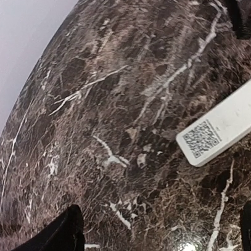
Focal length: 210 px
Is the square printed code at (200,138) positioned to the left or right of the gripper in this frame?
Right.
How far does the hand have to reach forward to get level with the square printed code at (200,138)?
About 9.5 cm.
